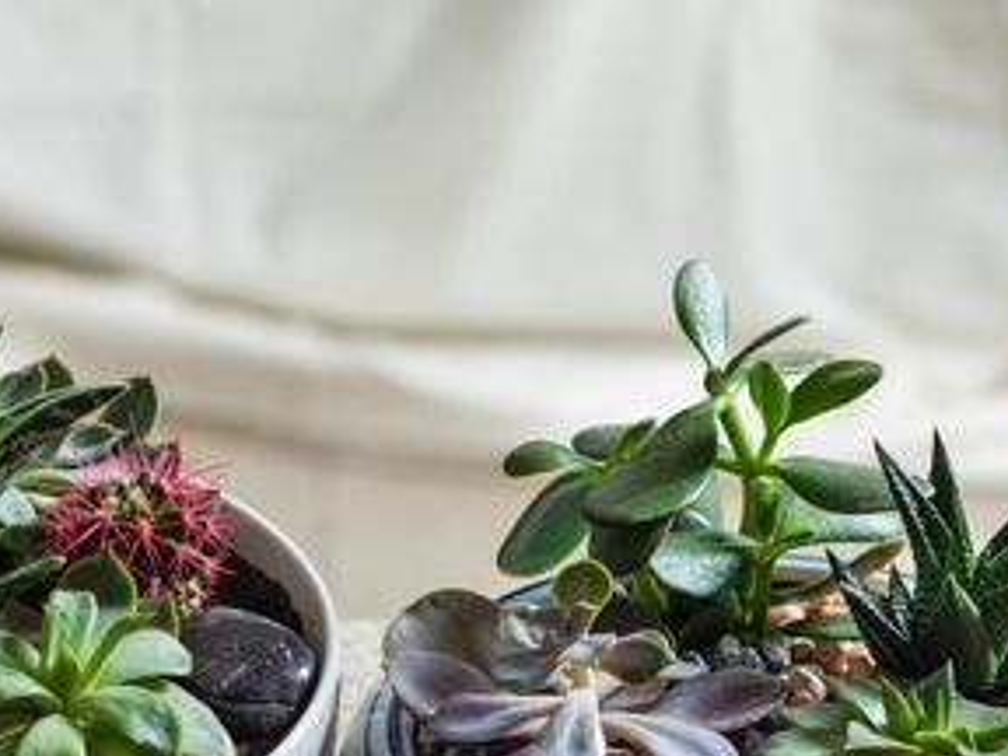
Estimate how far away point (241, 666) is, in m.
0.974
